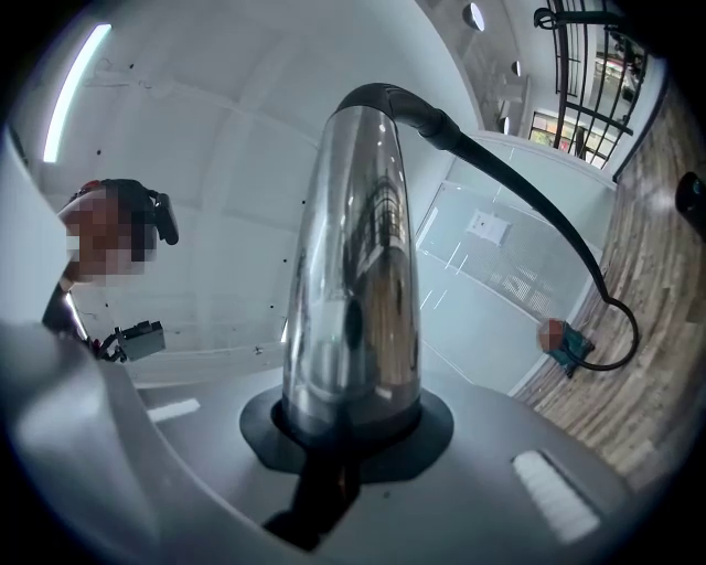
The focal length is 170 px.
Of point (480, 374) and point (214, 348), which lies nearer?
point (480, 374)

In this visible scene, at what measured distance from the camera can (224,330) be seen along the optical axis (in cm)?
272.5

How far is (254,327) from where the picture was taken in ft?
10.268

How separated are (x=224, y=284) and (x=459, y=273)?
11.811 feet

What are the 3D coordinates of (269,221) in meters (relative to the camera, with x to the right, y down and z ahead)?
(-1.328, -0.869, 2.389)

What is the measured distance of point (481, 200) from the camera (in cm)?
181.9

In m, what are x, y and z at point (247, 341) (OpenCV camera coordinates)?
(-2.340, 1.421, 3.168)

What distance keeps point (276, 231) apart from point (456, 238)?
106.90 inches

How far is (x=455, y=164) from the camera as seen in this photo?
206.4 centimetres

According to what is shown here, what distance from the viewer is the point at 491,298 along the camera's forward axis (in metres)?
1.710

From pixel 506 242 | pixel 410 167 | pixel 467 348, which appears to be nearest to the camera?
pixel 506 242

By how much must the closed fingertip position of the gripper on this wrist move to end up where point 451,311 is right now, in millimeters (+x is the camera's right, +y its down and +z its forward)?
(1310, 418, 1933)

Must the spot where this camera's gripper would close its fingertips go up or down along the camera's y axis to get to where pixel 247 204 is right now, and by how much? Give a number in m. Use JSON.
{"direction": "up", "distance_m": 1.094}

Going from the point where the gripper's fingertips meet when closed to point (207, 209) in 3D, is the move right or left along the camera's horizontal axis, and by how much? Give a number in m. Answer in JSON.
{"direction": "left", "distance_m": 1.993}

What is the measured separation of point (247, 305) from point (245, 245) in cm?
118.2

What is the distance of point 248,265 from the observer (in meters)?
2.523

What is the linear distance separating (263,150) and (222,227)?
1233 millimetres

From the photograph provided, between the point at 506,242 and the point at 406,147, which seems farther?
the point at 406,147

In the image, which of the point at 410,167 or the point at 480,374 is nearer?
the point at 480,374

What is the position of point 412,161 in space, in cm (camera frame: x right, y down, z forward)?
(102.5, -205.5, 256.1)

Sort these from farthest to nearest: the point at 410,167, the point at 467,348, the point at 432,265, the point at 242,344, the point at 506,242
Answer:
the point at 242,344, the point at 410,167, the point at 432,265, the point at 467,348, the point at 506,242

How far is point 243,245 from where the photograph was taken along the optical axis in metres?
2.317

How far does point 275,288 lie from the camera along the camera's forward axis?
3.030 metres

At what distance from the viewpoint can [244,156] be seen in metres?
1.701

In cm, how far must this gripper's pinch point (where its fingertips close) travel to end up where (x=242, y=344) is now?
413.9

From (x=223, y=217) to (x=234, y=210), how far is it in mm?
194

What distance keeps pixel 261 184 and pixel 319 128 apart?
1.221 m
